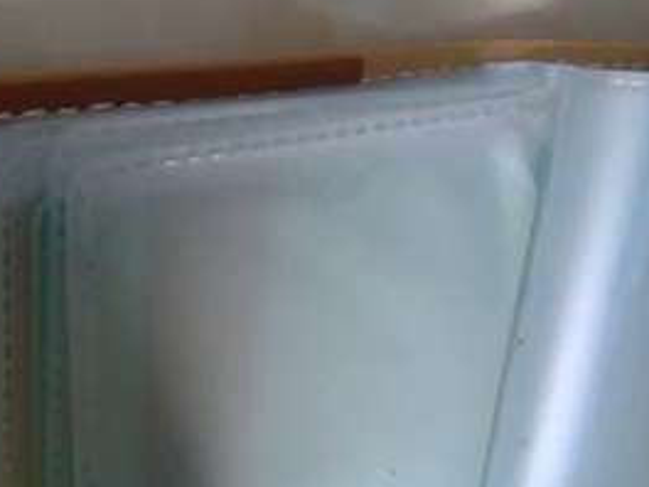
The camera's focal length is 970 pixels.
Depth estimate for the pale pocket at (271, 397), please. Approximately 9.7 cm.
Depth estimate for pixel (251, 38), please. Approximately 9.4 cm.
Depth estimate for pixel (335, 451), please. Approximately 10.5 cm.
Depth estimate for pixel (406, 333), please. Approximately 10.6 cm.
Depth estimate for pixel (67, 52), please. Approximately 8.3 cm.
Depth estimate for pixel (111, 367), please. Approximately 8.4 cm.
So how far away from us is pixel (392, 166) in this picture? Approximately 9.7 cm.
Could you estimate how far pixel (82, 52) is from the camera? Approximately 8.4 cm.
